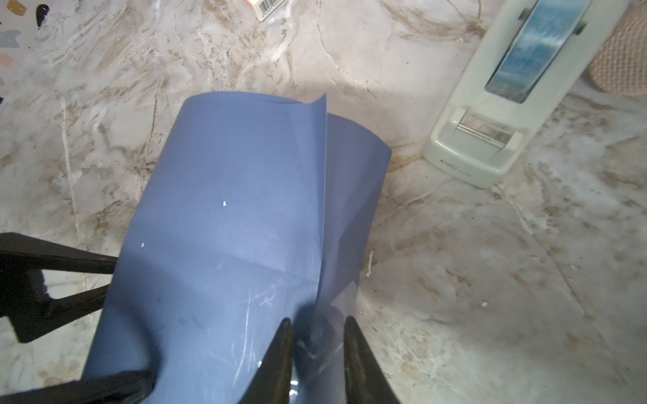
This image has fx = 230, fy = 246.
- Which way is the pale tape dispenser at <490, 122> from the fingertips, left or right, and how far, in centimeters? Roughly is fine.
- Around 10 cm to the right.
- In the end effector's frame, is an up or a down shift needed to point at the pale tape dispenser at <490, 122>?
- Move up.
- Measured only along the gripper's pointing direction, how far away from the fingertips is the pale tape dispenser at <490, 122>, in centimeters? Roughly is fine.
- About 7 cm along the axis.
